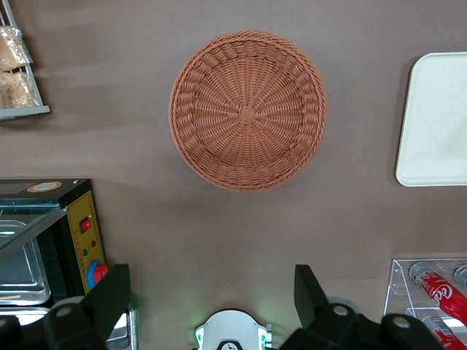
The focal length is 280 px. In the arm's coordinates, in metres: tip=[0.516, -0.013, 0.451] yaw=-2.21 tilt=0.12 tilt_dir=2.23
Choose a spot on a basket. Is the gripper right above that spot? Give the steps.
Basket: pixel (248, 109)
Spot straight below the gripper: (235, 144)
Offset right in the image ≈ 0.027 m
Offset up in the image ≈ 0.070 m
Image right, in the arm's axes = (cos(yaw), sin(yaw)) = (cos(-2.21), sin(-2.21)) = (-0.597, -0.803)
Image up, in the arm's axes = (-sin(yaw), cos(yaw)) = (0.803, -0.597)
Move = offset right * image right + offset up * image up = 0.027 * (-0.597, -0.803) + 0.070 * (0.803, -0.597) = (0.040, -0.063) m
Goal = tip + move = (0.516, -0.013) + (0.040, -0.063) = (0.556, -0.076) m
Length of the move = sqrt(0.040^2 + (-0.063)^2) = 0.075 m
Lined up (within 0.02 m)? 0.075 >= 0.02, so no
